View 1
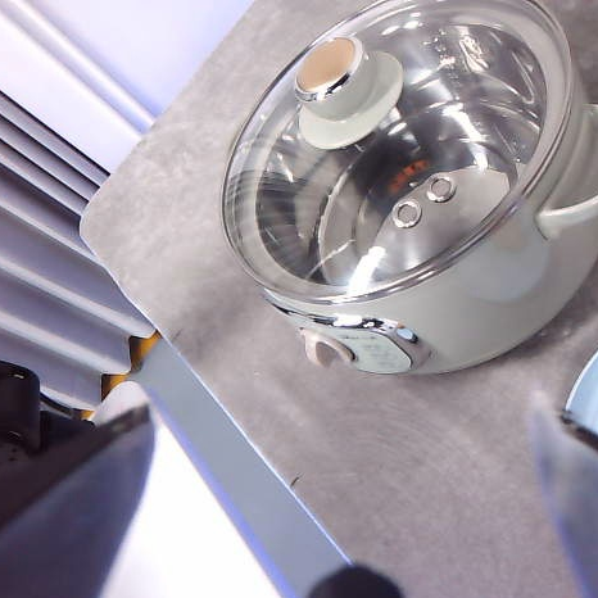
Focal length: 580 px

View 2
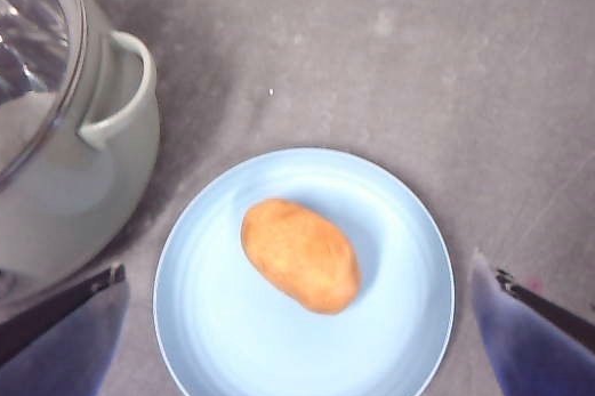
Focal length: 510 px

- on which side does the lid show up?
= left
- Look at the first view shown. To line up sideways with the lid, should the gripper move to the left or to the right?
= right
